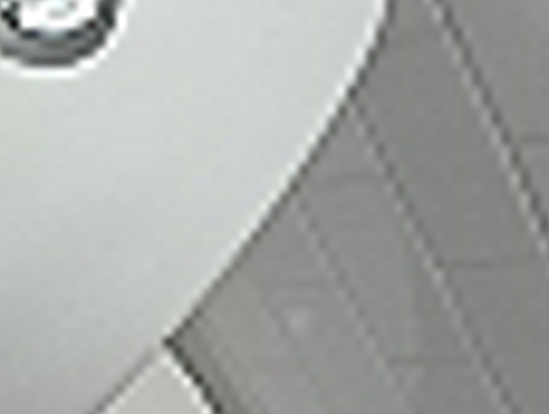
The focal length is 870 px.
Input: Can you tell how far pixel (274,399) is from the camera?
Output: 72.9 cm
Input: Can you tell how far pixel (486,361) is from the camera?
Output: 58.3 cm
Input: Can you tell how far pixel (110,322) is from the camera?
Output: 24.2 cm
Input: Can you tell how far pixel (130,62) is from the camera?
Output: 25.1 cm
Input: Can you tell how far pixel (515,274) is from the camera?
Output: 52.9 cm
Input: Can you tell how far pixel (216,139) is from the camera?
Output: 27.7 cm
